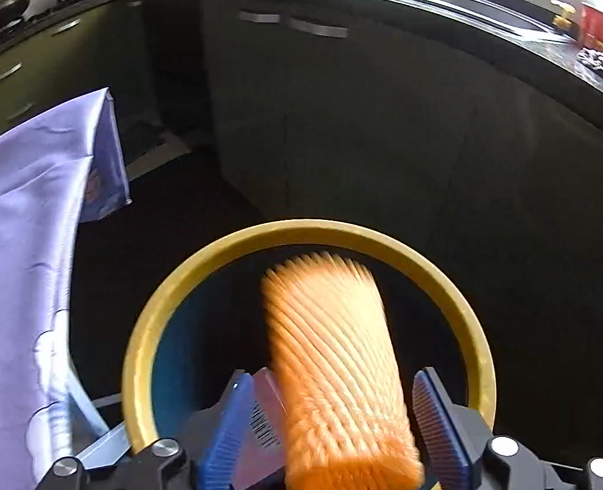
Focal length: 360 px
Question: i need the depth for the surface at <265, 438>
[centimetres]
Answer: 23.7 cm.

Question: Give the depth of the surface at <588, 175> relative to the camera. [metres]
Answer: 0.298 m.

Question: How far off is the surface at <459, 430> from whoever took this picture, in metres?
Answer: 0.075 m.

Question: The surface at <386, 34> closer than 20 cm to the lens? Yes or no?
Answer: No.

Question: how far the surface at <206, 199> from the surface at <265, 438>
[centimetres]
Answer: 112.9 cm.

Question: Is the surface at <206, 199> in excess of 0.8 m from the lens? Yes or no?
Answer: Yes.

